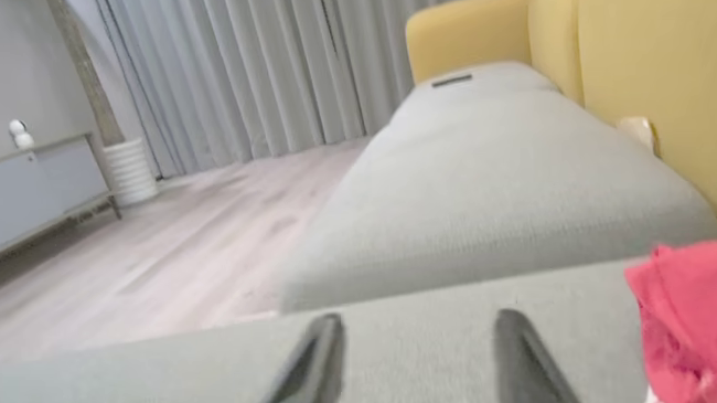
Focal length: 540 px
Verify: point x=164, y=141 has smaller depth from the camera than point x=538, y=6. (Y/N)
N
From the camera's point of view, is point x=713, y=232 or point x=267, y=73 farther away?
Point x=267, y=73
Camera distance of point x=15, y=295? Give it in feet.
7 feet
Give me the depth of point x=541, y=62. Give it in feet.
7 feet
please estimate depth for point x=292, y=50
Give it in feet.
13 feet
